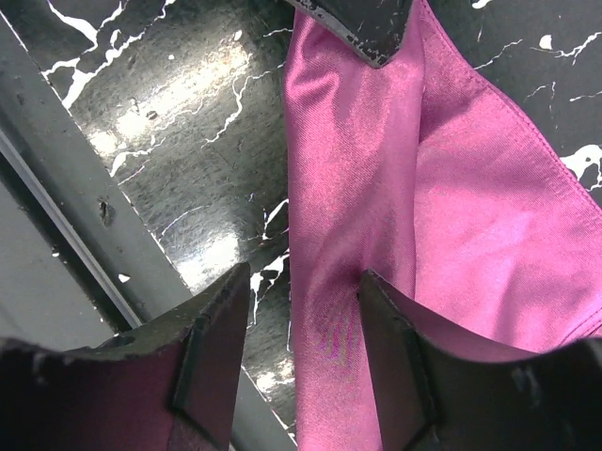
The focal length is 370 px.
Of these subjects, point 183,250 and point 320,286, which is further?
point 183,250

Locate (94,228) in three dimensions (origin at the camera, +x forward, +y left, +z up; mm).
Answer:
(190, 109, 0)

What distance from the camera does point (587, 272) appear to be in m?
0.18

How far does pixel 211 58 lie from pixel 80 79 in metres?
0.06

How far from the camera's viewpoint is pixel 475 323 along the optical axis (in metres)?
0.18

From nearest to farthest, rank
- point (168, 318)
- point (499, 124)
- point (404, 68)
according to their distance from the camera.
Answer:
1. point (168, 318)
2. point (404, 68)
3. point (499, 124)

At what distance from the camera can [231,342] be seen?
0.396 feet

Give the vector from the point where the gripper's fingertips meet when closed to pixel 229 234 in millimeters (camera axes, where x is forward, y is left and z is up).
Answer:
(25, 33, 17)

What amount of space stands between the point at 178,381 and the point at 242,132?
117mm

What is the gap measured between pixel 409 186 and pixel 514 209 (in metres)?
0.06

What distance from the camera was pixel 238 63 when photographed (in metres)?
0.16

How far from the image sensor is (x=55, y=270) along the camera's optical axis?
6.89 inches

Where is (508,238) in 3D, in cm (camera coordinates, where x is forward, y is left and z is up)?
(17.6, -9.8, -0.4)

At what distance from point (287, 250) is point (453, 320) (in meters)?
0.09

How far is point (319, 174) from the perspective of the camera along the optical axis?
5.66 inches

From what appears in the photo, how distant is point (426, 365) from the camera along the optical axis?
70 millimetres

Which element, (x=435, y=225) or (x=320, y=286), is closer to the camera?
(x=320, y=286)

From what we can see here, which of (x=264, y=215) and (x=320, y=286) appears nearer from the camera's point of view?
(x=320, y=286)

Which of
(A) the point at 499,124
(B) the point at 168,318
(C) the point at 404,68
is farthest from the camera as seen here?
(A) the point at 499,124

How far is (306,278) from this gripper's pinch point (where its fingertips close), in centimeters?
0.3

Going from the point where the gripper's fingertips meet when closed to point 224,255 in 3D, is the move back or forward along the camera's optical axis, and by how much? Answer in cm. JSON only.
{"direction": "forward", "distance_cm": 2.7}

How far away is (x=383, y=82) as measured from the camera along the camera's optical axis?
5.51 inches

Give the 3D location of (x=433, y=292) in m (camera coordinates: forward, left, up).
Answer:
(0.179, -0.063, -0.031)

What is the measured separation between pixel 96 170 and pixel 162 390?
15.4 centimetres

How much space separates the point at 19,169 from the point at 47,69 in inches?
2.00

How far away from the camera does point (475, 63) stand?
0.16 meters

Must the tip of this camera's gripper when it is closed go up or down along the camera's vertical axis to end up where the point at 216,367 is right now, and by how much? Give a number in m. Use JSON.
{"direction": "down", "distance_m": 0.019}
